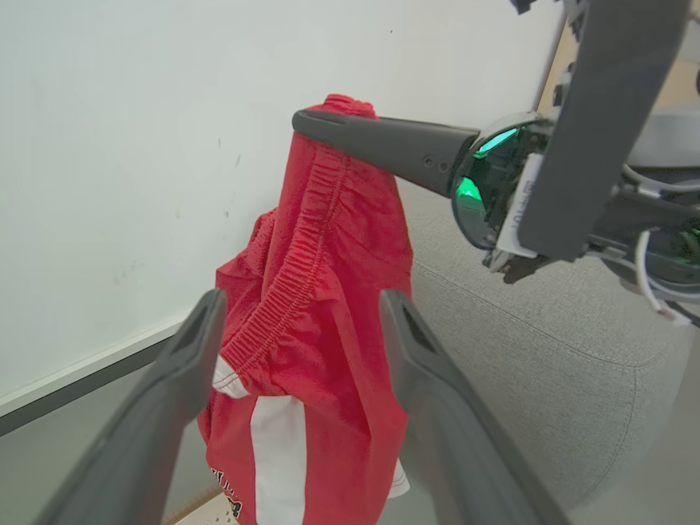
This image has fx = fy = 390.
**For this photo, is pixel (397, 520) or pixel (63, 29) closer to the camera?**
pixel (63, 29)

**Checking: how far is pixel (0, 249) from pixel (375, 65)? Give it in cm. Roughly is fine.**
74 cm

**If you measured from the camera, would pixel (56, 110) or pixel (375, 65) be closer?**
pixel (56, 110)

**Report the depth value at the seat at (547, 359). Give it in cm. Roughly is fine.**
43 cm

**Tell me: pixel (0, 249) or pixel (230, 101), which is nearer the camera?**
pixel (0, 249)

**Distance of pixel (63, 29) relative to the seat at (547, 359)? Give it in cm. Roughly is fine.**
65 cm

